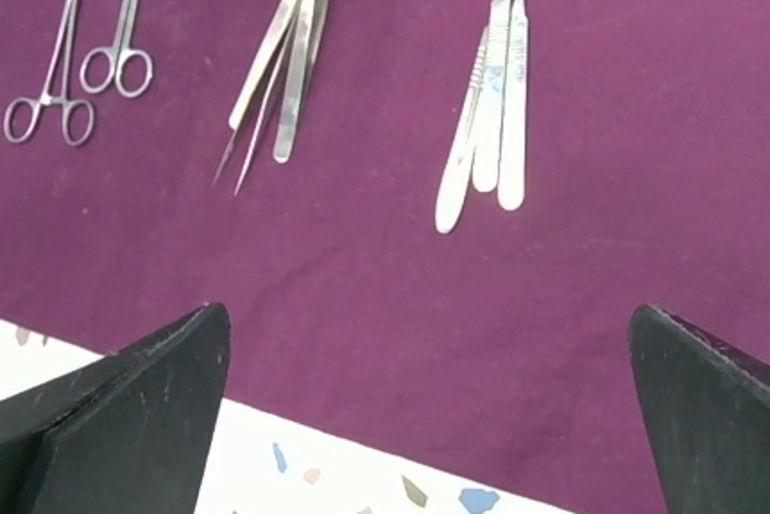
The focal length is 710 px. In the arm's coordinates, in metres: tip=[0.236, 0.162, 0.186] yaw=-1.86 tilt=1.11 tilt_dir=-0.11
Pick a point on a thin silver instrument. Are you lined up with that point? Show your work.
Thin silver instrument: at (65, 43)
Going straight down, the gripper lands at: (567, 352)
Gap right in the picture ~ -0.298 m
Gap up in the picture ~ 0.191 m
Picture right, in the arm's axes = (cos(yaw), sin(yaw)) = (cos(-1.86), sin(-1.86)) = (-0.285, -0.958)
Picture up, in the arm's axes = (-sin(yaw), cos(yaw)) = (0.958, -0.285)
Move = gap right * picture right + gap up * picture up = -0.298 * (-0.285, -0.958) + 0.191 * (0.958, -0.285) = (0.268, 0.231) m
Goal = tip + move = (0.236, 0.162) + (0.268, 0.231) = (0.504, 0.393) m
Distance to move = sqrt(0.268**2 + 0.231**2) = 0.354 m
Lined up (within 0.02 m)? 0.354 >= 0.02, so no
